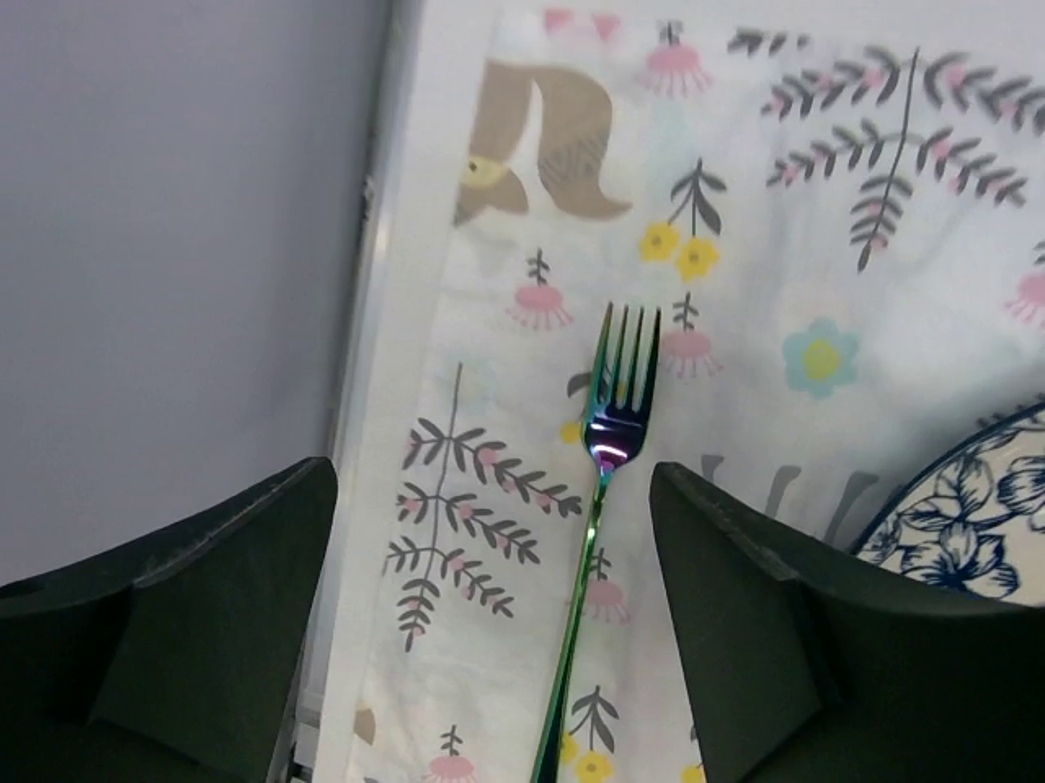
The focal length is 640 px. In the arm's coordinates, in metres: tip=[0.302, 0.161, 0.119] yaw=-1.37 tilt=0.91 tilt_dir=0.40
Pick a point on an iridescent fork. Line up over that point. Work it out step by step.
Iridescent fork: at (613, 408)
Spot straight below the gripper: (561, 448)
Offset right in the picture ≈ 0.020 m
Offset up in the picture ≈ 0.014 m
Picture right, in the arm's axes = (cos(yaw), sin(yaw)) = (cos(-1.37), sin(-1.37)) = (0.199, -0.980)
Picture up, in the arm's axes = (-sin(yaw), cos(yaw)) = (0.980, 0.199)
Move = offset right · picture right + offset up · picture up = 0.020 · (0.199, -0.980) + 0.014 · (0.980, 0.199) = (0.018, -0.017) m
New position = tip + move = (0.302, 0.161) + (0.018, -0.017) = (0.320, 0.144) m
Length of the move = √(0.018² + (-0.017)²) = 0.025 m
Lined up to begin with (within 0.02 m)? 0.025 ≥ 0.02, so no
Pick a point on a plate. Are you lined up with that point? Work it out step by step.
Plate: at (980, 506)
Spot straight below the gripper: (561, 448)
Offset right in the picture ≈ 0.135 m
Offset up in the picture ≈ -0.015 m
Picture right, in the arm's axes = (cos(yaw), sin(yaw)) = (cos(-1.37), sin(-1.37)) = (0.199, -0.980)
Picture up, in the arm's axes = (-sin(yaw), cos(yaw)) = (0.980, 0.199)
Move = offset right · picture right + offset up · picture up = 0.135 · (0.199, -0.980) + (-0.015) · (0.980, 0.199) = (0.012, -0.135) m
New position = tip + move = (0.302, 0.161) + (0.012, -0.135) = (0.314, 0.026) m
Length of the move = √(0.012² + (-0.135)²) = 0.136 m
Lined up (within 0.02 m)? 0.136 ≥ 0.02, so no
